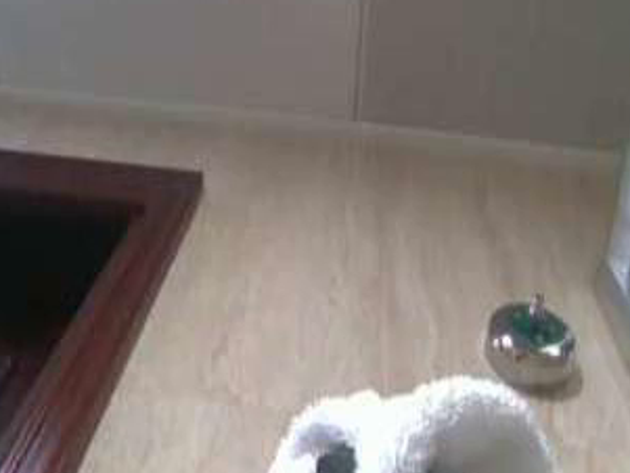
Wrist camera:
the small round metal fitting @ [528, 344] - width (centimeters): 8.8
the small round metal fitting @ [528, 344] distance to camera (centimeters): 67.2
